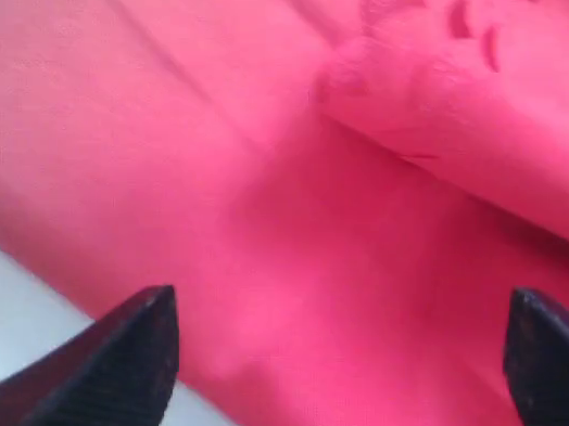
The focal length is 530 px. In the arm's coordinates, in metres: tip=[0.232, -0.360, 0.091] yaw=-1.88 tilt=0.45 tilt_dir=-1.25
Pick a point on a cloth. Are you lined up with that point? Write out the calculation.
Cloth: at (186, 88)
Spot straight below the gripper: (259, 243)
Error right in the picture ≈ -0.025 m
Error up in the picture ≈ 0.059 m
Picture right, in the arm's axes = (cos(yaw), sin(yaw)) = (cos(-1.88), sin(-1.88)) = (-0.304, -0.953)
Picture up, in the arm's axes = (-sin(yaw), cos(yaw)) = (0.953, -0.304)
Move = error right · picture right + error up · picture up = -0.025 · (-0.304, -0.953) + 0.059 · (0.953, -0.304) = (0.064, 0.006) m
Target = tip + move = (0.232, -0.360) + (0.064, 0.006) = (0.296, -0.354) m
Distance to move = √(0.064² + 0.006²) = 0.064 m
Lined up (within 0.02 m)? 0.064 ≥ 0.02, so no
